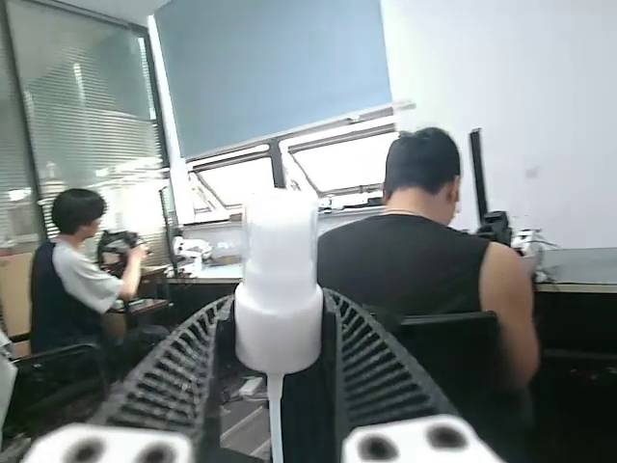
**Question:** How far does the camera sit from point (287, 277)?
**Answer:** About 11.3 cm.

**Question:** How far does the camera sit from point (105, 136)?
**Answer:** About 288.5 cm.

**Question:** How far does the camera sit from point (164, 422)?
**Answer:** About 8.2 cm.

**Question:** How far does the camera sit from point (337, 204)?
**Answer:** About 239.7 cm.

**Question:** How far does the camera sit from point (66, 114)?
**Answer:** About 272.6 cm.

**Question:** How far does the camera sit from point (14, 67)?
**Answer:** About 253.1 cm.

